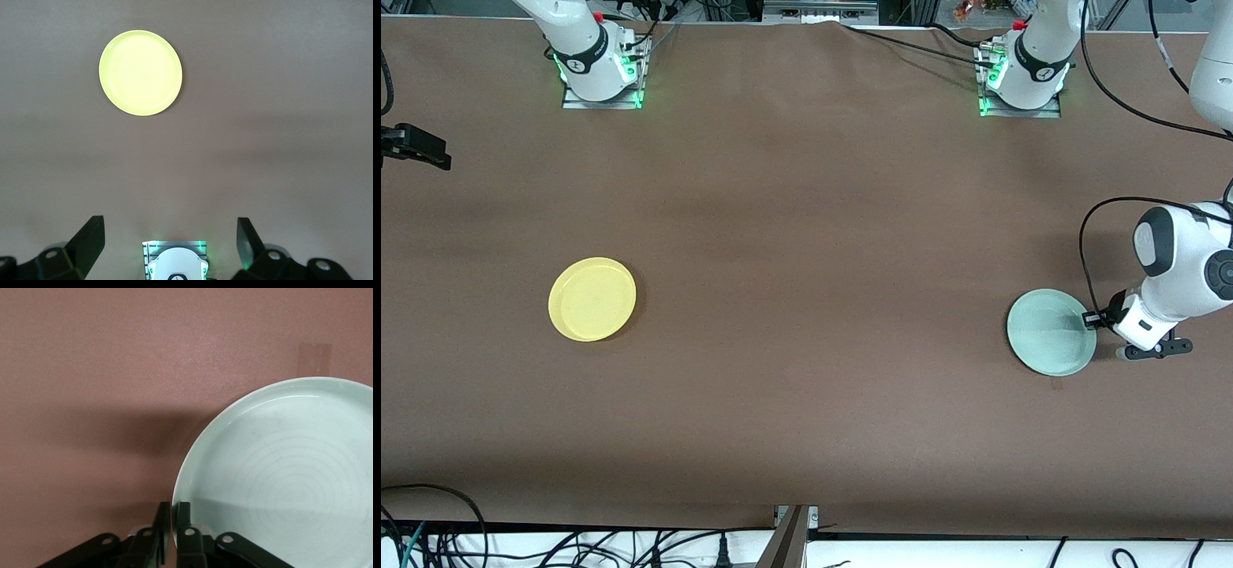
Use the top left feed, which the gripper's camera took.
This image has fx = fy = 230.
| end effector approach distance the yellow plate at 141,73 | 0.372 meters |
| hand lateral shift for the yellow plate at 141,73 | Left by 0.092 meters |
| Own-frame vertical TCP shift toward the yellow plate at 141,73 | Up |
